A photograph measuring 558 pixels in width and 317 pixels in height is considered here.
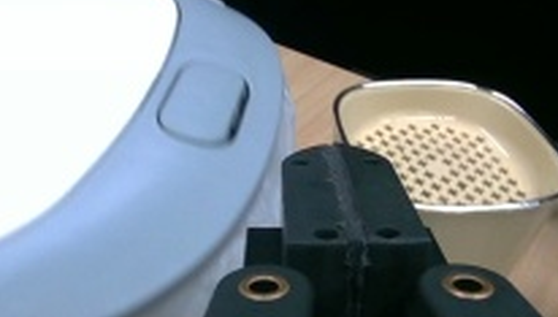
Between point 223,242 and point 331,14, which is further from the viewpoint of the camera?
point 331,14

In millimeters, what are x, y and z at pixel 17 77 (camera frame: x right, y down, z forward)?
(-73, -22, 167)

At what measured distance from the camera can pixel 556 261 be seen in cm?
48.6

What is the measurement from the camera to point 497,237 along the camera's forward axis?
13.76 inches

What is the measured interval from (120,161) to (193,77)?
0.04 meters

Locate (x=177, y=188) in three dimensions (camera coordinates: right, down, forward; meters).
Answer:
(-0.024, 0.007, 0.141)

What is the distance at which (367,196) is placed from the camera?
0.326 ft

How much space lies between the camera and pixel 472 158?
0.41 meters

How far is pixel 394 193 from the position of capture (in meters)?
0.10

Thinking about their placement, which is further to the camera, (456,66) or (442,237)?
(456,66)

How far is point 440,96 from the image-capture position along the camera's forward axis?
0.44 m

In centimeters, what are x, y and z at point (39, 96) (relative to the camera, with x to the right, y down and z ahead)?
(-6.5, -1.7, 16.1)

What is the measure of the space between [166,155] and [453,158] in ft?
0.99

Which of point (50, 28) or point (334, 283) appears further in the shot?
point (50, 28)

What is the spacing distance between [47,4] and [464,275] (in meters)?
0.18

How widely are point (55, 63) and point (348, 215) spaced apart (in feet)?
0.38

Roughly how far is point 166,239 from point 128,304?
0.67 inches

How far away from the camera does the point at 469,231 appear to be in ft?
1.12

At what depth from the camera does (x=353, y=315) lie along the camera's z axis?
0.09m

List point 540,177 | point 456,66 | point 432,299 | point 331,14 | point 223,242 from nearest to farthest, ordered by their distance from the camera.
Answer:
point 432,299 → point 223,242 → point 540,177 → point 456,66 → point 331,14

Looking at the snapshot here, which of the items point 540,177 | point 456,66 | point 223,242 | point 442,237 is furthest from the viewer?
point 456,66

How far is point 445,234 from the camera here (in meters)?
0.34

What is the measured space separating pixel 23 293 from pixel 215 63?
97mm
